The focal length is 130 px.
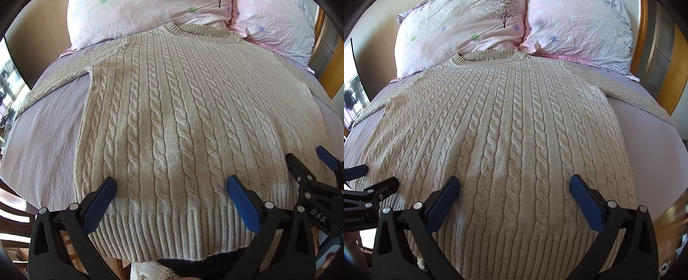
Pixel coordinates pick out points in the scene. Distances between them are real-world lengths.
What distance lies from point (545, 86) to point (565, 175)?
17.0 cm

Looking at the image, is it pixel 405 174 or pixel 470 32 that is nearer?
pixel 405 174

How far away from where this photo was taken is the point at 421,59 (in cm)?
30.5

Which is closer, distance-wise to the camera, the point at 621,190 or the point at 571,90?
the point at 621,190

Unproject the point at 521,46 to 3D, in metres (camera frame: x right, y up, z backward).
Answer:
(0.017, 0.303, -0.345)

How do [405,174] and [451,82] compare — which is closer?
[405,174]

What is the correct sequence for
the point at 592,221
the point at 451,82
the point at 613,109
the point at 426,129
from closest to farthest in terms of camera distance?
the point at 592,221, the point at 426,129, the point at 613,109, the point at 451,82

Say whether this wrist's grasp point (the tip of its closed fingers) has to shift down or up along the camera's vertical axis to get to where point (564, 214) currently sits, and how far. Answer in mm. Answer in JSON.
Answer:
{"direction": "down", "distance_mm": 27}

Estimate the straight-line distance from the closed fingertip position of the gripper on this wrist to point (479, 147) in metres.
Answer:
0.053

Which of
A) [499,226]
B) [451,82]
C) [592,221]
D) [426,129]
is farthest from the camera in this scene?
[451,82]

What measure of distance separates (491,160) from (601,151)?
0.421 feet

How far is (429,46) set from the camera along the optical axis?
0.922 ft

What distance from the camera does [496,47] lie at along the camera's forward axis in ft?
1.064

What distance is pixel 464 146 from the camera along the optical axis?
143 millimetres

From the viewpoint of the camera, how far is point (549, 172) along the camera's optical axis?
12.4 cm

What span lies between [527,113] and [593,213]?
0.144 metres

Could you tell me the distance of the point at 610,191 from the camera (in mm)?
105

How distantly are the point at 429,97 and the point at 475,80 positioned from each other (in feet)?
0.338

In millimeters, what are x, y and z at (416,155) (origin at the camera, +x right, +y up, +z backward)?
(-125, -18, -132)

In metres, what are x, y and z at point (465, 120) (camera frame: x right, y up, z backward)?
(-0.068, 0.029, -0.170)

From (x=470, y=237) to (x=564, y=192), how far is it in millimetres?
94

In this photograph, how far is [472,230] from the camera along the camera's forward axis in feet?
0.295

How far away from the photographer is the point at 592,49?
30.0 centimetres

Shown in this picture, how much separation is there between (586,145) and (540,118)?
0.068m

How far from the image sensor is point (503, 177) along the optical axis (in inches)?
4.78

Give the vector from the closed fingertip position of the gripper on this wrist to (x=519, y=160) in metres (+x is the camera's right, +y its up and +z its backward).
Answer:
(0.003, 0.017, -0.003)

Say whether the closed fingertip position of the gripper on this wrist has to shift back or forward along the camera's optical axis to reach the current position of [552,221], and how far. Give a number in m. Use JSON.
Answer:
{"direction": "back", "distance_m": 0.034}
